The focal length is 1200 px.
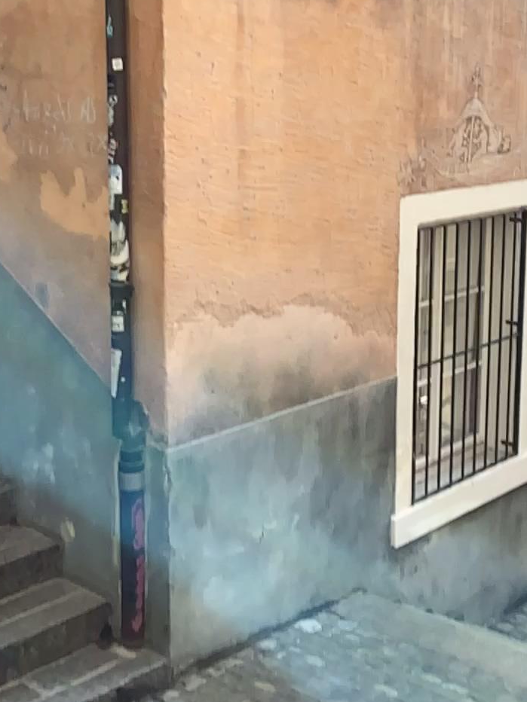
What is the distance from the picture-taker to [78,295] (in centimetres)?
485

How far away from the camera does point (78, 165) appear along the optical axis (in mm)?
4699

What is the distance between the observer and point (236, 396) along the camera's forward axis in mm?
4979

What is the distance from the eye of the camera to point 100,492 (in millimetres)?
5024

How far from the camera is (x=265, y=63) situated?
473 centimetres

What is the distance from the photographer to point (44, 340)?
5019 mm

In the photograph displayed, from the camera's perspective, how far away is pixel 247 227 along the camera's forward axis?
4834 millimetres
